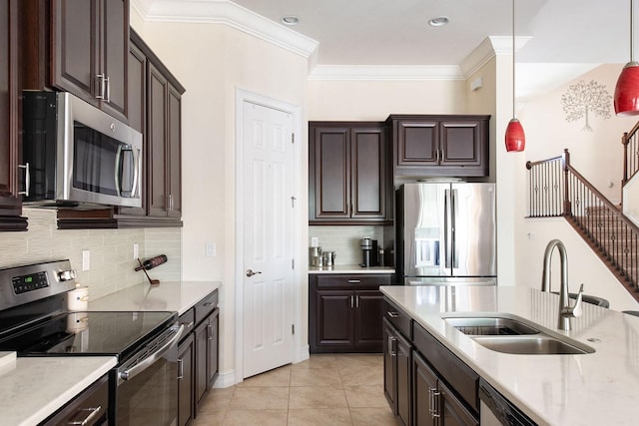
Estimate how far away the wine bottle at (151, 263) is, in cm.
322.7
